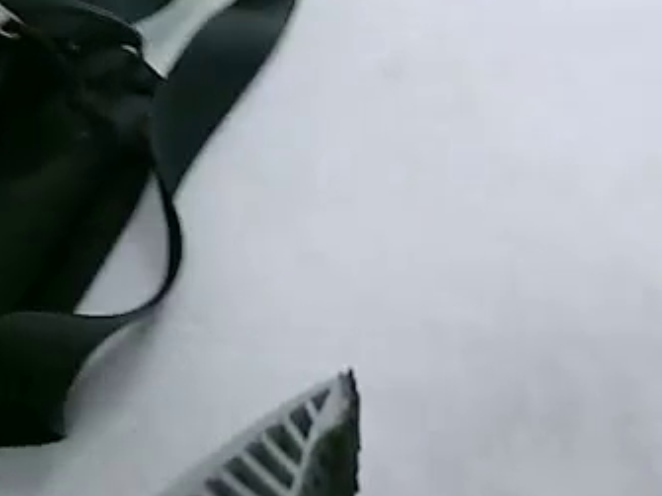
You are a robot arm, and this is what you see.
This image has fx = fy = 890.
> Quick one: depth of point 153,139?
381 mm
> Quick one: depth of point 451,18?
389 mm
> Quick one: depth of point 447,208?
329 mm
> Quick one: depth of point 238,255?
353 mm
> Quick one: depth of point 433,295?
308 mm
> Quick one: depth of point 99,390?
339 mm
